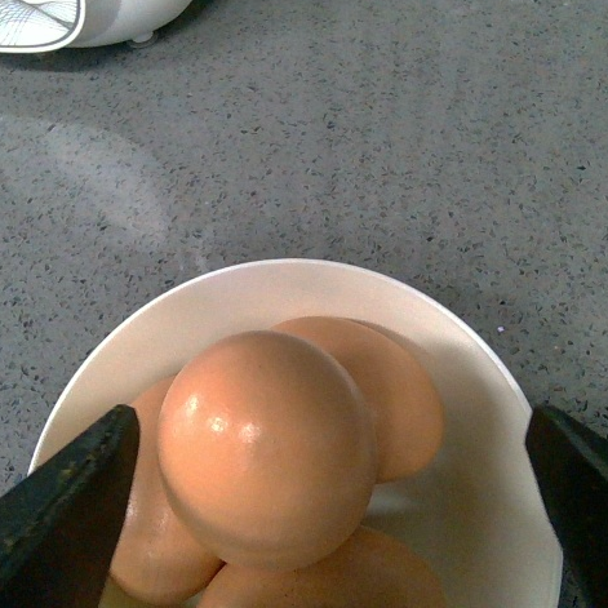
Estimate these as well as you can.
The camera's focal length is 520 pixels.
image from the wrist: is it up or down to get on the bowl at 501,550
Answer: down
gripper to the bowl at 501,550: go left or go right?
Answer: right
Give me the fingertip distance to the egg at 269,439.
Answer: 1.9 centimetres
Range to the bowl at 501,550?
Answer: 11.0 centimetres
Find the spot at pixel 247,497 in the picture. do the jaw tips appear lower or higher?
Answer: higher
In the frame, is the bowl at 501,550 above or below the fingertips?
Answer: below
